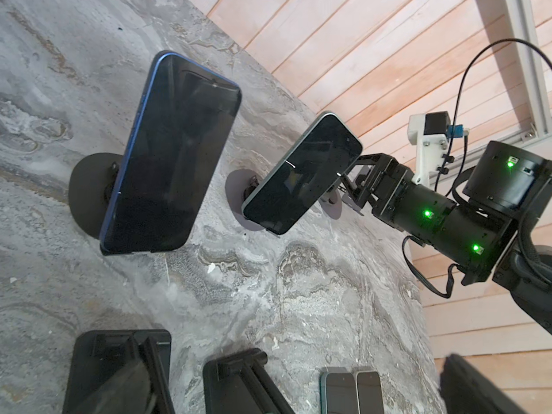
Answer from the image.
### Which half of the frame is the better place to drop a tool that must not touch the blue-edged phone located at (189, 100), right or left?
right

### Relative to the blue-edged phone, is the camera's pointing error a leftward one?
no

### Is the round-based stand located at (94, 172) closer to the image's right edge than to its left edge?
no

